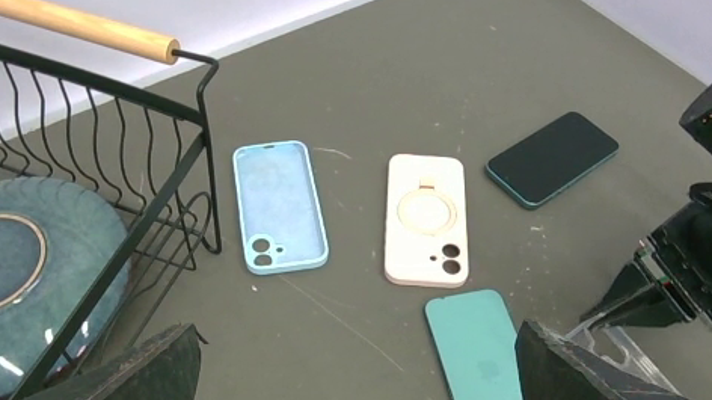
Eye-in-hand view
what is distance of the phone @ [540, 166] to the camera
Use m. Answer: 0.606 meters
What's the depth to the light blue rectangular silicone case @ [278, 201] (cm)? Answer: 57.5 centimeters
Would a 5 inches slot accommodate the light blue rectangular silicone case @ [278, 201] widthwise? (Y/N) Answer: Y
